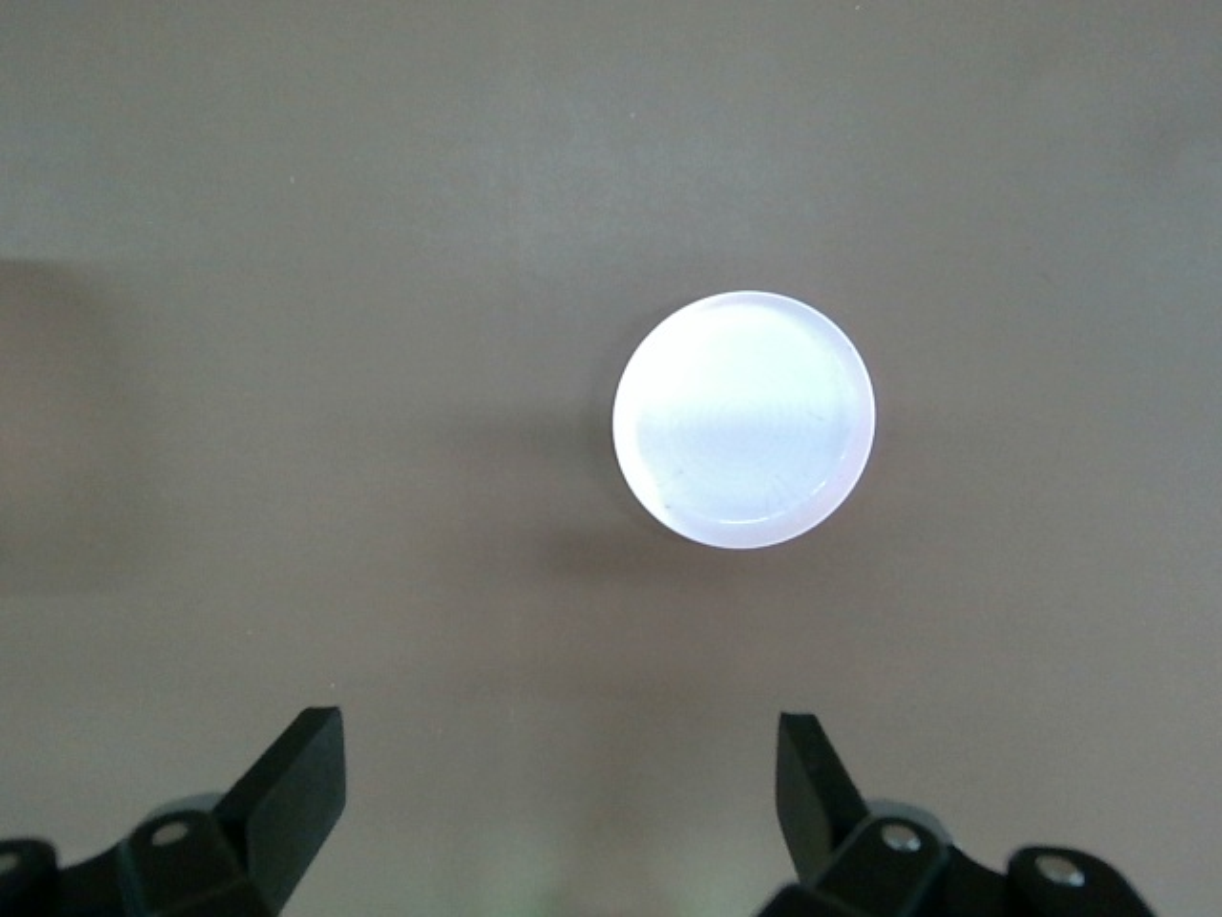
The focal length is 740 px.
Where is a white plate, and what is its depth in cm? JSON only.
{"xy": [745, 400], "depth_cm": 52.7}
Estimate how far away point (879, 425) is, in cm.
53.5
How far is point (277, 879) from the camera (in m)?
0.122
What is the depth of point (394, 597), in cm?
57.2
